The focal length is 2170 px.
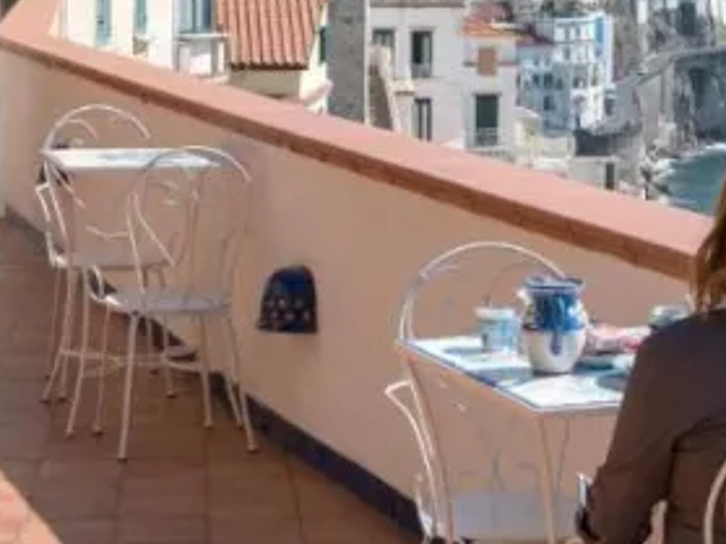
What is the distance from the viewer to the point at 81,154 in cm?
744

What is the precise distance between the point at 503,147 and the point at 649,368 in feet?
233

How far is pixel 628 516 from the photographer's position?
10.9 ft

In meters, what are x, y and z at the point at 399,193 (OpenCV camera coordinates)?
(0.10, -0.21, 5.79)

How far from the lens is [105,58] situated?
9.93 metres

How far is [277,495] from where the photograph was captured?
20.2 ft

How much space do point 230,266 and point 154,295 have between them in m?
0.33

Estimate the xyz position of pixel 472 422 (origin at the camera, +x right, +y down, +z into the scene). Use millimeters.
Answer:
(265, 365, 5267)

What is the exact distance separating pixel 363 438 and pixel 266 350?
92cm

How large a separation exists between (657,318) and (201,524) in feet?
7.21

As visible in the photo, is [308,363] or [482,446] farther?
[308,363]

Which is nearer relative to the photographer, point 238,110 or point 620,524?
point 620,524

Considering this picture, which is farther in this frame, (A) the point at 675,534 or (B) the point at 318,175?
(B) the point at 318,175

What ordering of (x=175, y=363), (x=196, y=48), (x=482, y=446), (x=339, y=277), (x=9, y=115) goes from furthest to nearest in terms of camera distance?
(x=196, y=48) > (x=9, y=115) > (x=175, y=363) > (x=339, y=277) > (x=482, y=446)

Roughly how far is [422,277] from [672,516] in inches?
42.5

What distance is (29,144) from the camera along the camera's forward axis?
36.6 ft

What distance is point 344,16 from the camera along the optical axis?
165 ft

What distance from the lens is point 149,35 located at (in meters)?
23.1

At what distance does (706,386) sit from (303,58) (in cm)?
3282

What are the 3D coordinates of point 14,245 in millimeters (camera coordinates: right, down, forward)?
(-1729, -130, 10787)

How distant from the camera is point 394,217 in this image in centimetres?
584

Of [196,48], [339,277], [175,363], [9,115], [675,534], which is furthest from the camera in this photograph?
[196,48]

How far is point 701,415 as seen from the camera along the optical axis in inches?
126
